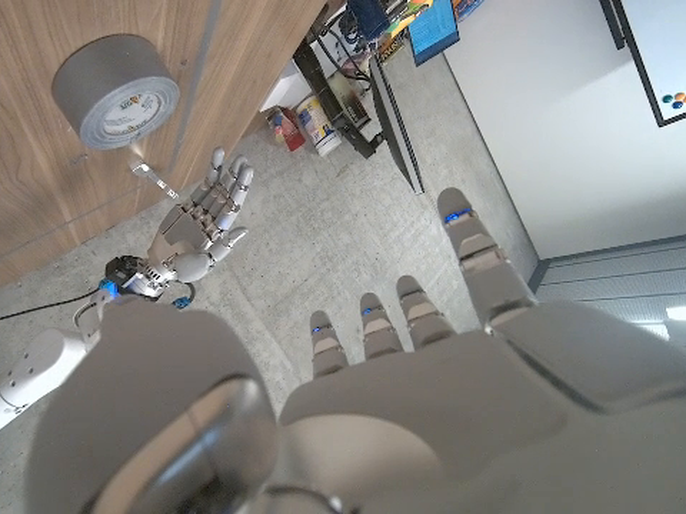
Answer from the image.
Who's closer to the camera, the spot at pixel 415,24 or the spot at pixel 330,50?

The spot at pixel 330,50.

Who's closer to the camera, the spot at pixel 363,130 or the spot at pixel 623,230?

The spot at pixel 363,130.

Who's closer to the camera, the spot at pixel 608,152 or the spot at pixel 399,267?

The spot at pixel 399,267.

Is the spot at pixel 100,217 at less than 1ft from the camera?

No.

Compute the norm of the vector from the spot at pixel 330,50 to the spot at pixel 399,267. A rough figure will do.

3ft.

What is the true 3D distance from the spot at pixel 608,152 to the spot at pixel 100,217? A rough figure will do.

8ft.

